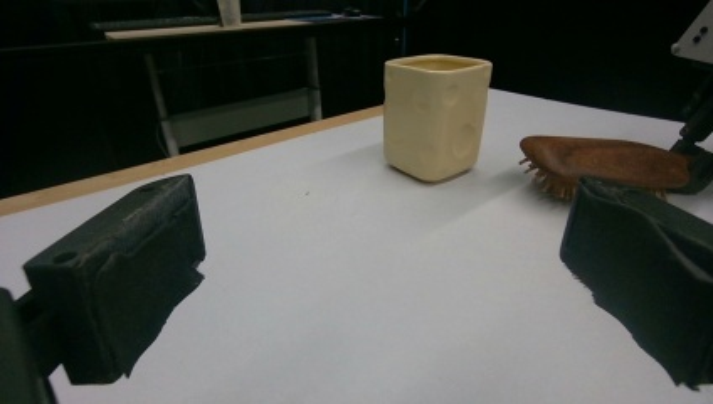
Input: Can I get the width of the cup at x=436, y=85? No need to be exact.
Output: Approx. 10 centimetres
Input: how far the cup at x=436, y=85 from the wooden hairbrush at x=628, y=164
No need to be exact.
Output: Approx. 19 centimetres
